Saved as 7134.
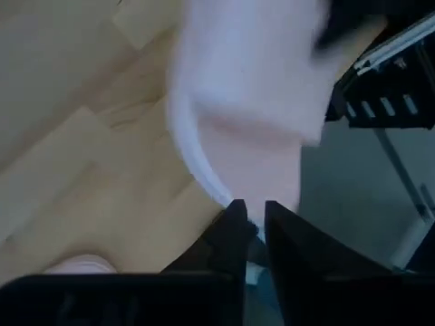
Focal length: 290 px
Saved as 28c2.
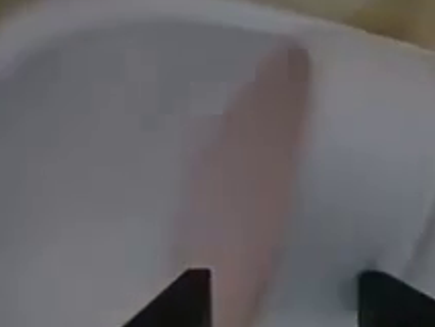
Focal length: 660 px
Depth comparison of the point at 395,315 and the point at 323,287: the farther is the point at 323,287.
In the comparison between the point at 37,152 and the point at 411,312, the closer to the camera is the point at 411,312.
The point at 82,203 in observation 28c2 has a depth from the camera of 13.7 centimeters.
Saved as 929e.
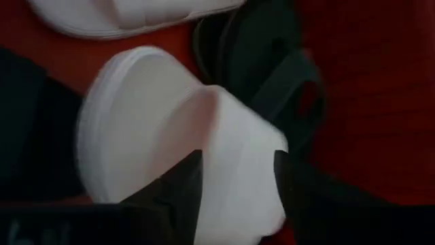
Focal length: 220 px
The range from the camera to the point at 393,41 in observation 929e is 27.2 centimeters.
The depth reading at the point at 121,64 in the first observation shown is 31.4 centimeters.
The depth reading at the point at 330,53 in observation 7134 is 18.2 centimeters.
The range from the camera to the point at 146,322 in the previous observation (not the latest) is 8.4 centimeters.
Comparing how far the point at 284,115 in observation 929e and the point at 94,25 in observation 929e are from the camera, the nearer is the point at 94,25 in observation 929e.
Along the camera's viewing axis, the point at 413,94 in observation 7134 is 53.8 centimeters out.
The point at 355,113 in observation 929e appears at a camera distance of 34.0 centimeters.
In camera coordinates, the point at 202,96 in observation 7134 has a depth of 16.8 centimeters.
